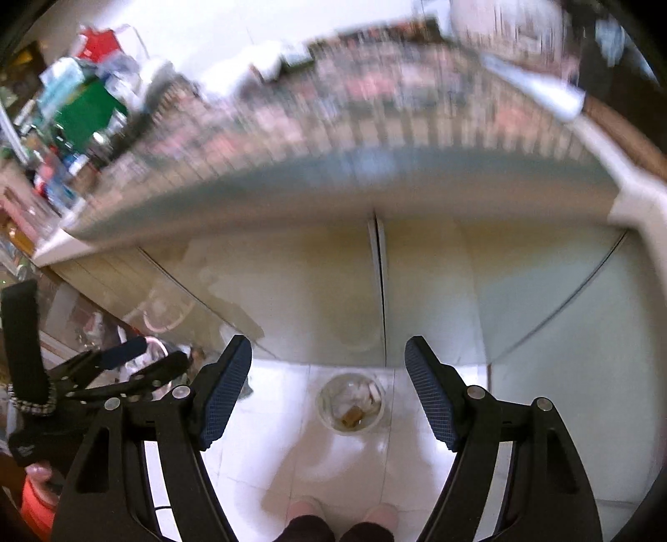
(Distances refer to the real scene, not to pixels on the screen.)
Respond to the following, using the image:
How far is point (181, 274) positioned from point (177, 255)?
0.058m

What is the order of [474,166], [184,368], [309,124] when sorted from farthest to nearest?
[309,124] > [184,368] > [474,166]

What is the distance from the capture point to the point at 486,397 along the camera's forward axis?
0.065 m

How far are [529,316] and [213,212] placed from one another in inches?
19.15

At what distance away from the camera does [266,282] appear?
0.336 meters

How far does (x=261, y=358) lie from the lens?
88.1 centimetres

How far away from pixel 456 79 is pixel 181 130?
0.415 meters

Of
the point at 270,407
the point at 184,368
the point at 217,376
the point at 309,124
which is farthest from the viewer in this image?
the point at 270,407

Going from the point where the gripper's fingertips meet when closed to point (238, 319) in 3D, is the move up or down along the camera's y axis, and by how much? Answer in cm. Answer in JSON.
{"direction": "down", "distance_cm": 5.6}

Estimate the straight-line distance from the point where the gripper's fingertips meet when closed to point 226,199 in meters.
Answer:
0.129

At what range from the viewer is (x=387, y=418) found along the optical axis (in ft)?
2.340

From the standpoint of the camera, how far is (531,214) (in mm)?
147

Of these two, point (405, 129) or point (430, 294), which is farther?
point (430, 294)

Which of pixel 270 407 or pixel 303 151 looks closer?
pixel 303 151

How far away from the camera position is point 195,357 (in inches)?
36.38

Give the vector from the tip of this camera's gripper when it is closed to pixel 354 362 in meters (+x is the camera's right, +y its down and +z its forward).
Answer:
(0.085, 0.228, 0.618)

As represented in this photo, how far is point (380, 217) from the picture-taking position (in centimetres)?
20.4

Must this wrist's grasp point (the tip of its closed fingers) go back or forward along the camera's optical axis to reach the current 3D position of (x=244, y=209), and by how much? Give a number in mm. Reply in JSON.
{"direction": "forward", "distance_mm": 50}

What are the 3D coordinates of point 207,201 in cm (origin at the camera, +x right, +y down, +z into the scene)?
(-9.4, -5.9, 18.1)

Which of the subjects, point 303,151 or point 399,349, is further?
point 399,349

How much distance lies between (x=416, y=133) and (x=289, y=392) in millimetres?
866

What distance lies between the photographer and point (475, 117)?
157 mm

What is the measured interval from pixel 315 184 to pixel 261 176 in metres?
0.041

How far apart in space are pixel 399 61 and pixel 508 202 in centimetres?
34.2

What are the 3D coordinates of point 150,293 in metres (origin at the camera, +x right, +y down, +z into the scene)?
(-0.376, 0.038, 0.454)

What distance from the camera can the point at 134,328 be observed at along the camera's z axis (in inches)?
34.98

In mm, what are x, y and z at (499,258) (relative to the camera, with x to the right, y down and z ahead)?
(182, -18, 225)
